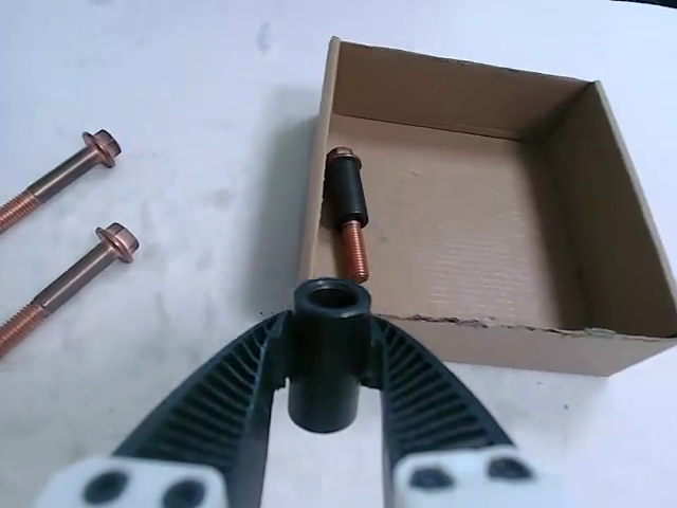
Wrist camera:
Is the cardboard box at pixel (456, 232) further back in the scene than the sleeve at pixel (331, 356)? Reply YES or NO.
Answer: YES
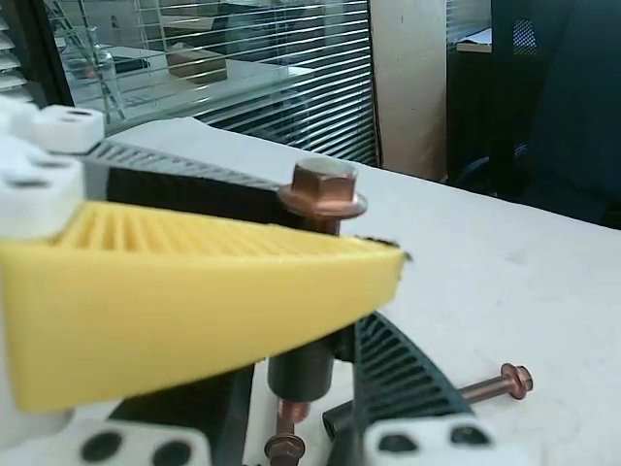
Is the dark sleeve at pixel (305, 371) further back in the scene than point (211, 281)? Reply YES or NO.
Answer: YES
